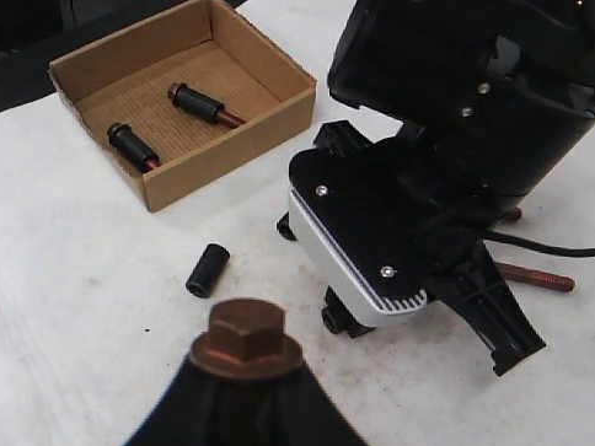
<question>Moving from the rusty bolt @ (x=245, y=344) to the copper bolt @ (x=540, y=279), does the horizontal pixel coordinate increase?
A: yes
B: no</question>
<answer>A</answer>
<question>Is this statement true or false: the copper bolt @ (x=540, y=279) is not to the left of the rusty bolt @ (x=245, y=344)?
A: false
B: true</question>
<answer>B</answer>
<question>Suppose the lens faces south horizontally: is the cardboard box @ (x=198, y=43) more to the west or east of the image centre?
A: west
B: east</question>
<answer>B</answer>
